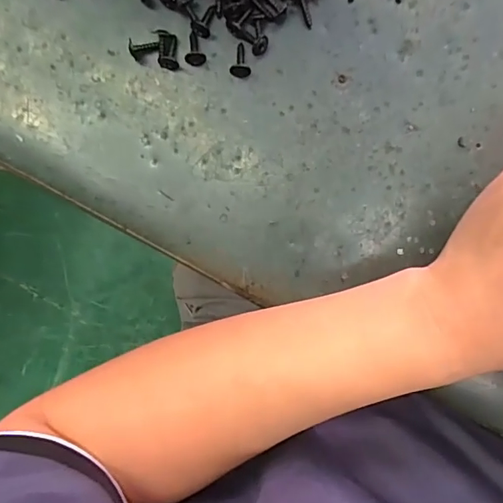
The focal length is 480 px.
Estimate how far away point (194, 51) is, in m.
0.301
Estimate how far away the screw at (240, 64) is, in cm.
30.5
